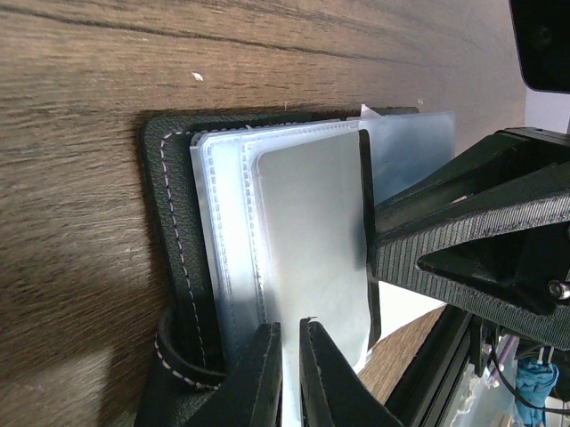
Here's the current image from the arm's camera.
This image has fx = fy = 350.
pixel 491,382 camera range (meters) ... 0.418
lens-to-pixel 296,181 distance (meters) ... 0.098
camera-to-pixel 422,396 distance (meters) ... 0.238
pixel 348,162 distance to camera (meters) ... 0.117
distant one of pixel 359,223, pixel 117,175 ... pixel 359,223
